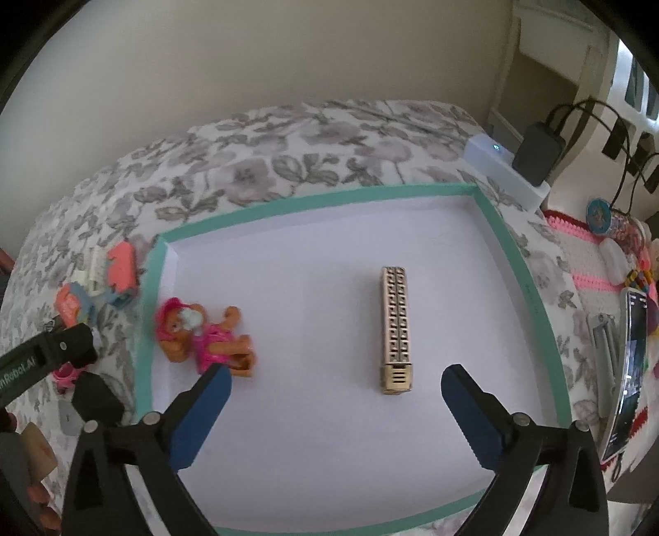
teleop here, will the gold patterned bar @ x=396, y=330 fit between the pads at 1.3 inches open?
yes
Is the black charger @ x=531, y=154 or is the gold patterned bar @ x=396, y=330 the farther one from the camera?
the black charger
